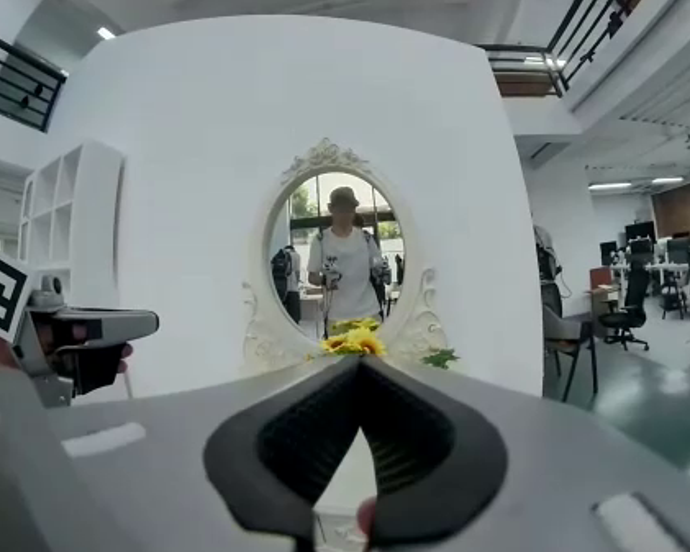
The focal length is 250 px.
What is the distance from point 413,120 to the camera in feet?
2.331

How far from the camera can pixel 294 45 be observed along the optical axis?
76.8 cm

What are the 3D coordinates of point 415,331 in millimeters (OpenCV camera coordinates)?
(209, 171, 733)

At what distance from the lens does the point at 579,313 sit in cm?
299.8

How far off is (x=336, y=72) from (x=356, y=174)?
17.61 inches

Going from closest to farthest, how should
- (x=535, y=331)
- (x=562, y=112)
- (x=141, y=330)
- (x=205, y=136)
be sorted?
(x=141, y=330), (x=535, y=331), (x=205, y=136), (x=562, y=112)

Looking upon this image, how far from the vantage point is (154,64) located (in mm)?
916

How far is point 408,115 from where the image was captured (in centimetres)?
71.2

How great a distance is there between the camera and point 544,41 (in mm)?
2454

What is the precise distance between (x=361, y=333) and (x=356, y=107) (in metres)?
0.743

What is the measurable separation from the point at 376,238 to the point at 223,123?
2.474 feet

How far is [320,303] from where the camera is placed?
799mm

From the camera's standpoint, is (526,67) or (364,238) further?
(526,67)

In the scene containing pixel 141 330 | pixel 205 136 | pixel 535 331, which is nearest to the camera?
pixel 141 330

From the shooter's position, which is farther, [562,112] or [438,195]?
[562,112]

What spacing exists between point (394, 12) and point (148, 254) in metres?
5.337

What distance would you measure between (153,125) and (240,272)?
908 millimetres

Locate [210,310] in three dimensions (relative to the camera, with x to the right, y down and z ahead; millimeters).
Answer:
(-473, 132, 836)

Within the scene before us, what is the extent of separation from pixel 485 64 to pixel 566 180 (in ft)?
12.292

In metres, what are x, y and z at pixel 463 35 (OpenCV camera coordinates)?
(2.320, -4.693, 3.155)

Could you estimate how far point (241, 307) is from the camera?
81.7 cm

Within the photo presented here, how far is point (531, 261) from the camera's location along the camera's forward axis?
69.7cm

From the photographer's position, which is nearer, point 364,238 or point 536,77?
point 364,238
